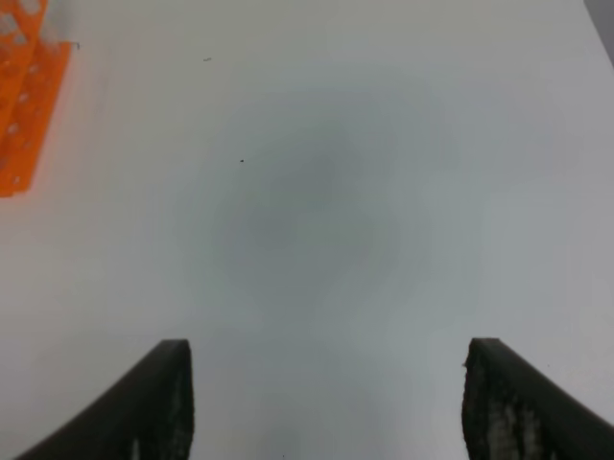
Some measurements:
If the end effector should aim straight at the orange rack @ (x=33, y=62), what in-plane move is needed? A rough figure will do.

left by 22 cm, then up by 2 cm

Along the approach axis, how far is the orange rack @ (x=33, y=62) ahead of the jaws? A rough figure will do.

38 cm

